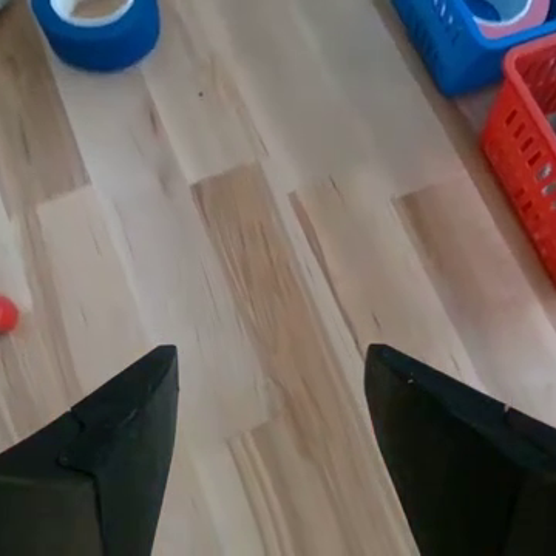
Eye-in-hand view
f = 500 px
Would a sideways shift to the camera's left take the gripper away from or toward the blue tape roll?
toward
Suppose a toy car drives from the blue tape roll straight to the photo's right side. Does it have to cross the middle of the photo?
yes
